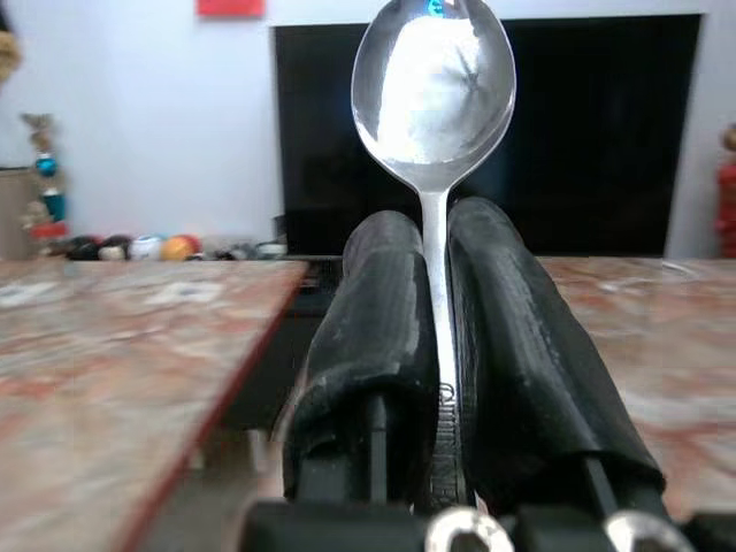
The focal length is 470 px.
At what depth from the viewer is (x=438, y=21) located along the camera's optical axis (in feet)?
0.363

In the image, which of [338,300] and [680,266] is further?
[680,266]

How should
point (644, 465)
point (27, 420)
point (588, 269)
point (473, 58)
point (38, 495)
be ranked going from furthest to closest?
point (588, 269)
point (27, 420)
point (38, 495)
point (473, 58)
point (644, 465)

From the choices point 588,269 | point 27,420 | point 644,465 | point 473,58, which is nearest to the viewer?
point 644,465

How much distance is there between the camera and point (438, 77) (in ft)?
0.360

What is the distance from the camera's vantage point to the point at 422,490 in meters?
0.071

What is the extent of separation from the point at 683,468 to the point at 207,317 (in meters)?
0.570

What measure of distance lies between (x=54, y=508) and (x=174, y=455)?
80 millimetres

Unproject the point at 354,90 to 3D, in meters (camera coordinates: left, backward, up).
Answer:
(0.003, -0.112, 0.045)

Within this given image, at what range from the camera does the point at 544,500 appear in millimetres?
70

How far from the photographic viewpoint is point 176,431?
39.1cm

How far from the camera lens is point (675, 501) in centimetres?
29.8

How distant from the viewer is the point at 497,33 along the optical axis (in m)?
0.108

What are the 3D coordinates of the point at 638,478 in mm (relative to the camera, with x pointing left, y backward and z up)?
(-38, -63, -29)

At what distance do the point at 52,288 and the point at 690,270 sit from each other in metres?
1.185

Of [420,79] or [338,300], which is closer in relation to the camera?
[338,300]

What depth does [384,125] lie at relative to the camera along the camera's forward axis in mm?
110

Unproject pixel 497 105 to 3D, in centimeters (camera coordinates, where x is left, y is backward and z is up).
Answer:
(-3.0, -10.7, 3.9)

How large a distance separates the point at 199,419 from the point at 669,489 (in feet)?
1.212

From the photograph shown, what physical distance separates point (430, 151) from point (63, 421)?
0.442 metres

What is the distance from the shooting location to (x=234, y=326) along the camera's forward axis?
24.65 inches

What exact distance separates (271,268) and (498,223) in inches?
34.00

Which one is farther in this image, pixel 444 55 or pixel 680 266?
pixel 680 266
